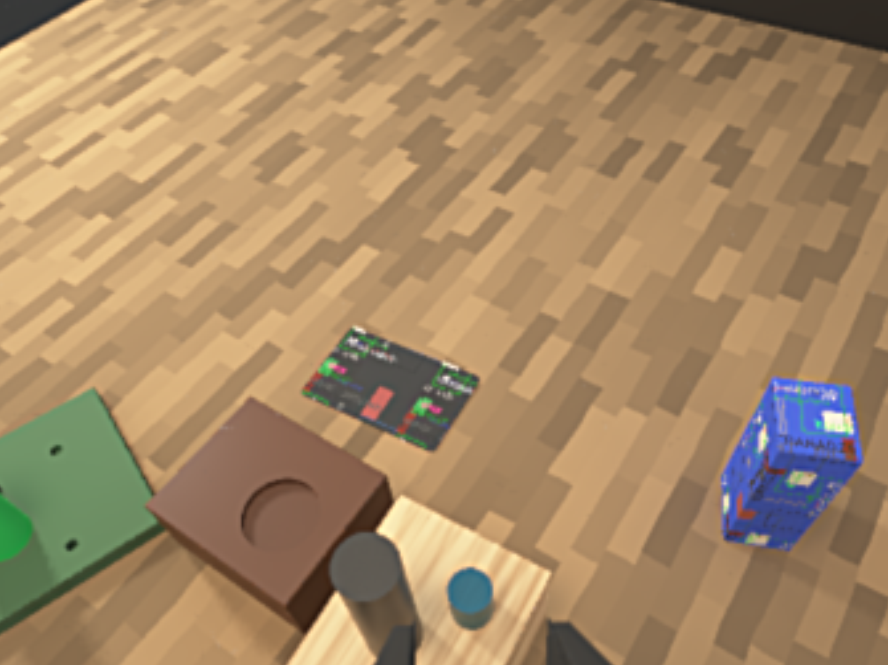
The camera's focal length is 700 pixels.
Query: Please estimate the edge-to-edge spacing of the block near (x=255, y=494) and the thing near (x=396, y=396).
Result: 3.1 cm
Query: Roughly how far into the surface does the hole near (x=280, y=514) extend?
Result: 0.4 cm
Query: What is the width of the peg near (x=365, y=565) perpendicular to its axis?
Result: 2.1 cm
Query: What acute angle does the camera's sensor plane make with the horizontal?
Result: 40°
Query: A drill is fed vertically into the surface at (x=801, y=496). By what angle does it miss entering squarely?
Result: 90°
